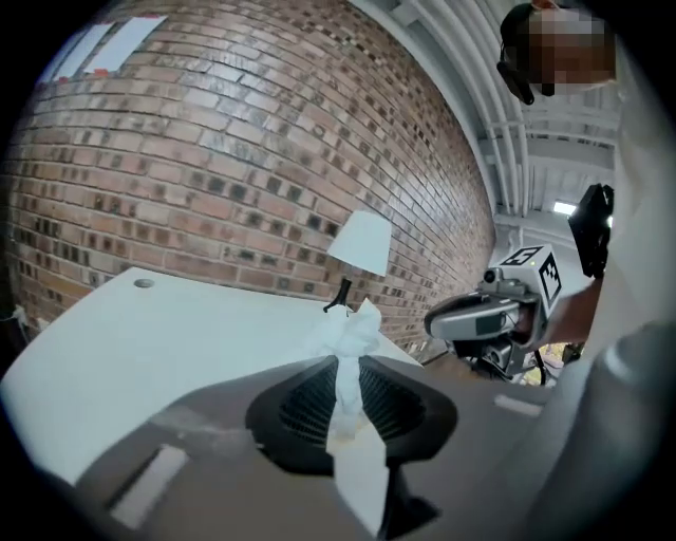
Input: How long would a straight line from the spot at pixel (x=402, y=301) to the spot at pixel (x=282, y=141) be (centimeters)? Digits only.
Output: 102.7
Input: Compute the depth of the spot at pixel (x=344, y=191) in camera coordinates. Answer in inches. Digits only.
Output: 22.3
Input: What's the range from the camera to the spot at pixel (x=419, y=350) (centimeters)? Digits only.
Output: 148.3
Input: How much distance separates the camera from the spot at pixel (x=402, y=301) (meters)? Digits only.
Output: 1.003
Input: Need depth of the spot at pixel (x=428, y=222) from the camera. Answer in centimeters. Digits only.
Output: 90.4
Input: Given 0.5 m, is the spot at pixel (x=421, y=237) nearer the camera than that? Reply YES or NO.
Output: NO
